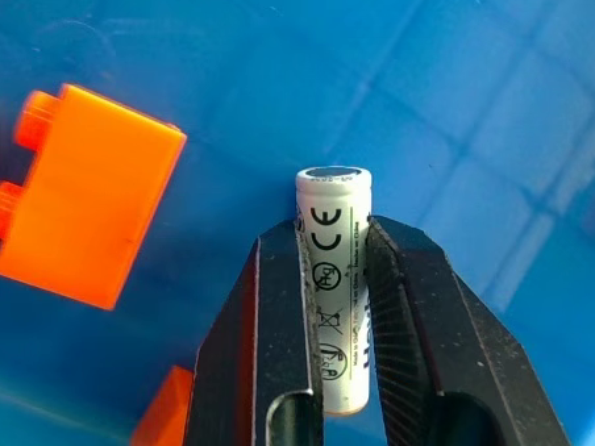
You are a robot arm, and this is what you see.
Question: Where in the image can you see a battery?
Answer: x=336, y=286

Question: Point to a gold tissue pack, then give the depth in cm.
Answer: I can't find the gold tissue pack in this picture.

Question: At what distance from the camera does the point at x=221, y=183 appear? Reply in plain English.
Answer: Roughly 10.3 cm from the viewpoint.

